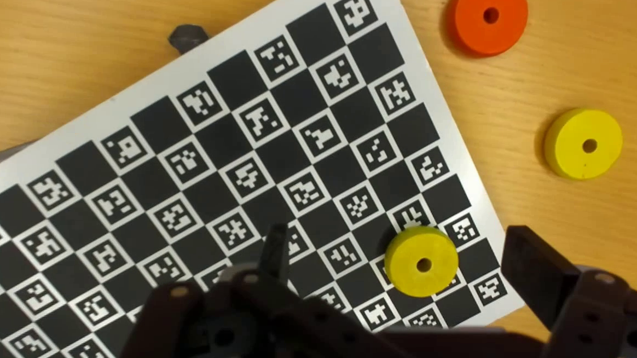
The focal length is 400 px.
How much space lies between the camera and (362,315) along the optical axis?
0.216m

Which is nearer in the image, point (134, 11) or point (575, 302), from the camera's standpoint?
point (575, 302)

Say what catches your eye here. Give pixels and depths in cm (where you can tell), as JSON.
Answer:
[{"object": "yellow ring", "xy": [419, 250]}, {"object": "checkered board", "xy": [216, 153], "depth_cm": 18.8}]

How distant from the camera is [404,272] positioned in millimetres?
200

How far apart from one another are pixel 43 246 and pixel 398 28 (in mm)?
195

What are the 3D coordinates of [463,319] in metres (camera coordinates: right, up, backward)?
(0.081, -0.079, -0.222)

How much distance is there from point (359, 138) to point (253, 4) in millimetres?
82

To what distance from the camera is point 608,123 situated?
0.663 ft

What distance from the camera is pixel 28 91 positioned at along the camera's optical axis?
196mm

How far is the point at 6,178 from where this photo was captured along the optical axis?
7.22 inches

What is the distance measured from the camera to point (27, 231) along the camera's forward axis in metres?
0.190

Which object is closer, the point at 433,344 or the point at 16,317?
the point at 433,344

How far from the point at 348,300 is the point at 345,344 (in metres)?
0.134

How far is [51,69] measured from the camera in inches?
7.68

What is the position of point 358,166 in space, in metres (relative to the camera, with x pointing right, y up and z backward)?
(0.020, 0.006, -0.195)

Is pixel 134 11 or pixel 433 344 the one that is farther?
pixel 134 11

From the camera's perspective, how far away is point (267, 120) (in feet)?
0.610

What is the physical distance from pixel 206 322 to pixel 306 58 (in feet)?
0.394
